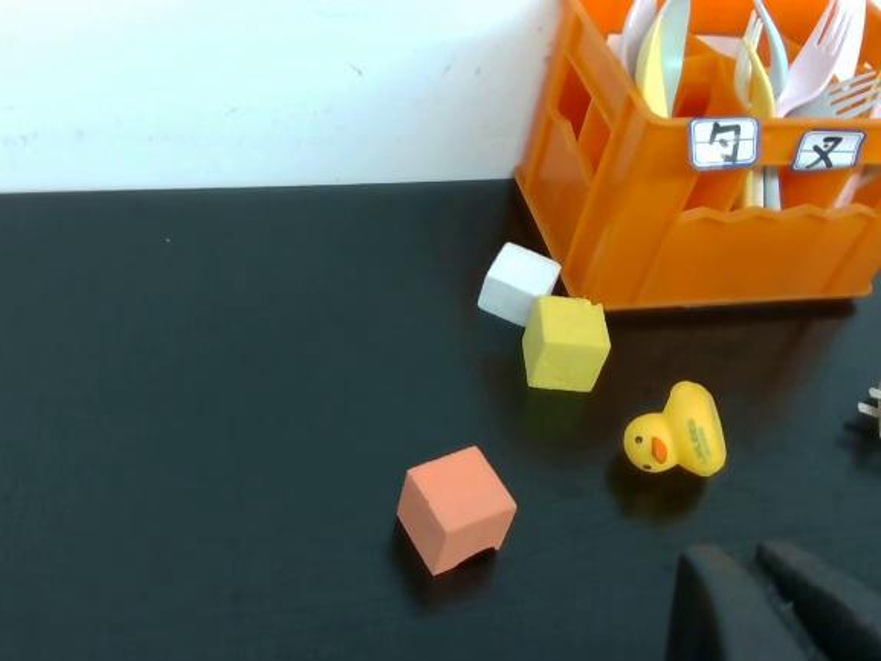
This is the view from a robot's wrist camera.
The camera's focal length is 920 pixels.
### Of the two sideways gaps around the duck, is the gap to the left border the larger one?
yes

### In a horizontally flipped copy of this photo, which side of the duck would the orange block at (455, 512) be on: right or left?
right

